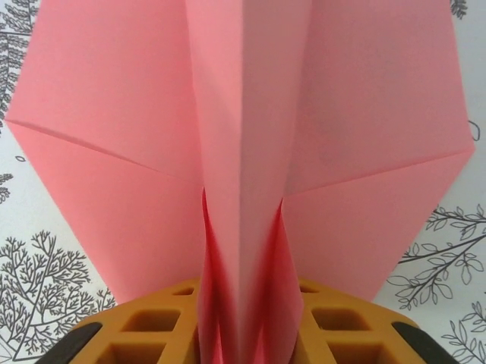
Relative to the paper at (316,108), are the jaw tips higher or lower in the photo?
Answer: In the photo, the jaw tips appear lower than the paper at (316,108).
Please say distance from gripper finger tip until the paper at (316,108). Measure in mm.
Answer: Something like 60 mm.
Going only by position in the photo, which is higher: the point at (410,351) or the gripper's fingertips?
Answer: The gripper's fingertips are higher in the photo.
